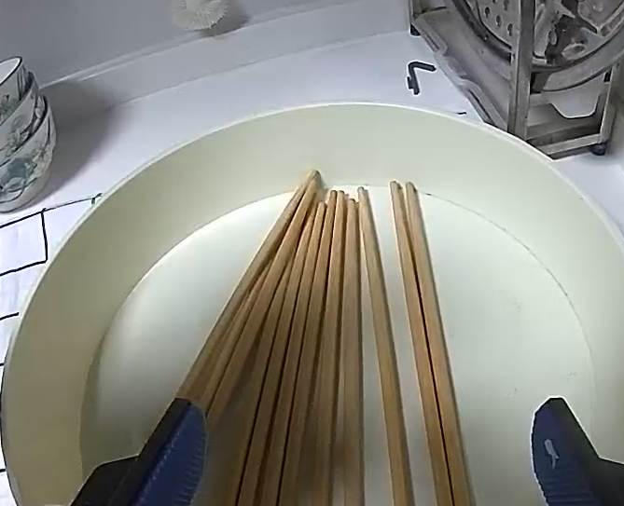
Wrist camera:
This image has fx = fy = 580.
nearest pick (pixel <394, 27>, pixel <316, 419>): pixel <316, 419>
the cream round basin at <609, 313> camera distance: 23.5 centimeters
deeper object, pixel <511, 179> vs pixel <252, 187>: pixel <252, 187>
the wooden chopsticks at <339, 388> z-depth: 26.9 centimeters
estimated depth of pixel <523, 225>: 29.6 centimeters
